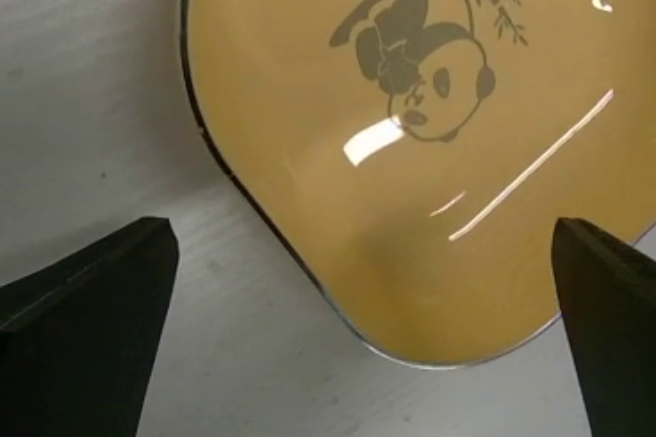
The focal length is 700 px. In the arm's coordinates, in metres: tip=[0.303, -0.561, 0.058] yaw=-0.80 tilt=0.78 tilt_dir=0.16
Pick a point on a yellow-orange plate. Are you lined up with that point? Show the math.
Yellow-orange plate: at (464, 13)
Where the gripper would land if lowered vertically: (310, 196)
Error right in the picture ≈ 0.045 m
Error up in the picture ≈ 0.042 m
Picture right, in the arm's axes = (cos(yaw), sin(yaw)) = (cos(-0.80), sin(-0.80)) = (0.697, -0.717)
Picture up, in the arm's axes = (-sin(yaw), cos(yaw)) = (0.717, 0.697)
Move = error right * picture right + error up * picture up = 0.045 * (0.697, -0.717) + 0.042 * (0.717, 0.697) = (0.061, -0.003) m
Goal = tip + move = (0.303, -0.561) + (0.061, -0.003) = (0.364, -0.564) m
Length of the move = sqrt(0.061^2 + (-0.003)^2) = 0.061 m
Lined up (within 0.02 m)? 0.061 >= 0.02, so no
